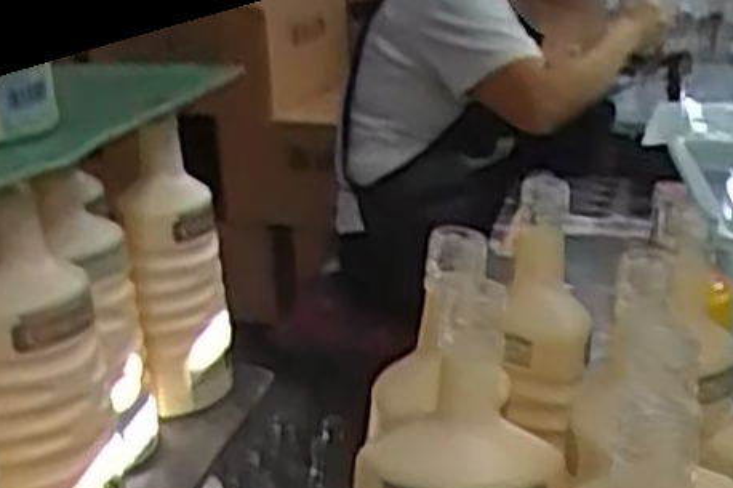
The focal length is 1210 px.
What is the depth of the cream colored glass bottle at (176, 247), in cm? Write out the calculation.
Edges: (151, 121), (205, 408)
Actual span: about 20.3 cm
Span in the image = sqrt((205 - 151)^2 + (408 - 121)^2) = 292 px
Depth = focal length * actual span / span in the image = 1210 * 20.3 / 292 = 84.1 cm
